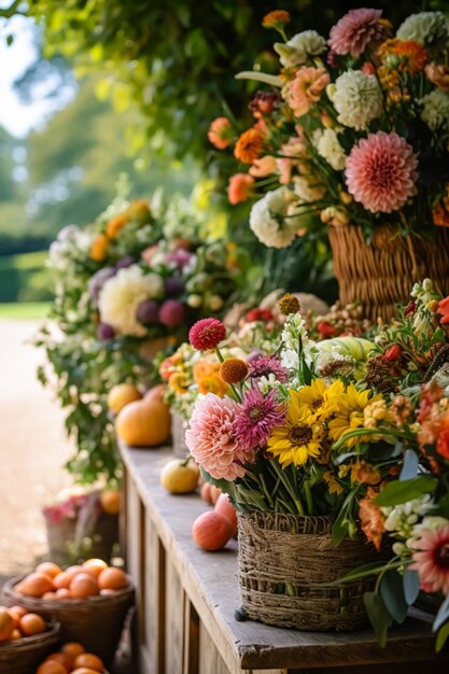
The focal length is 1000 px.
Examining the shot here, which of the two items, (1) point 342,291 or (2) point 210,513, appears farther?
(1) point 342,291

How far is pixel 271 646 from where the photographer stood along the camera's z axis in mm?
1370

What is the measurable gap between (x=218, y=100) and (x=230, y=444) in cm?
227

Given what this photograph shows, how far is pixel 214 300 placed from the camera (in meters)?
3.15

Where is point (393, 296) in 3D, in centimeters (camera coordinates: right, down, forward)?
(37, -9, 217)

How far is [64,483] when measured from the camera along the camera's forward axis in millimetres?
6180

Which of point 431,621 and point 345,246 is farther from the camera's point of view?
point 345,246

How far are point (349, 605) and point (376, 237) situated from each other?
37.3 inches

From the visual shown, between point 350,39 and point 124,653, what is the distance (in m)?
2.16

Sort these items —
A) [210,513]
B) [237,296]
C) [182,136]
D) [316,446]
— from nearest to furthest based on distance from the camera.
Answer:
1. [316,446]
2. [210,513]
3. [237,296]
4. [182,136]

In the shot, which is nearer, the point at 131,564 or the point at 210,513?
the point at 210,513

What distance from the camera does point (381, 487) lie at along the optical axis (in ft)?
4.16

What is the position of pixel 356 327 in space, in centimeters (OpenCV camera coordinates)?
(29, -2, 216)

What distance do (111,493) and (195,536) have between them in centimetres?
197

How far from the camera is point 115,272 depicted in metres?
3.41

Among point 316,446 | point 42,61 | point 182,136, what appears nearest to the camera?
point 316,446

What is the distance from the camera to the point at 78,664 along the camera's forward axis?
106 inches

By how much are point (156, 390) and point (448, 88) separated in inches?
56.1

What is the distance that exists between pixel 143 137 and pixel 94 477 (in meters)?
1.54

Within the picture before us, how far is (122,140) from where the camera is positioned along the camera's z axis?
60.0ft

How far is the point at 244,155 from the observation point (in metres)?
2.19

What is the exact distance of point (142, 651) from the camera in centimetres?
291

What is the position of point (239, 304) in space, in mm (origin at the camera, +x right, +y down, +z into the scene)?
(45, -99, 3016)
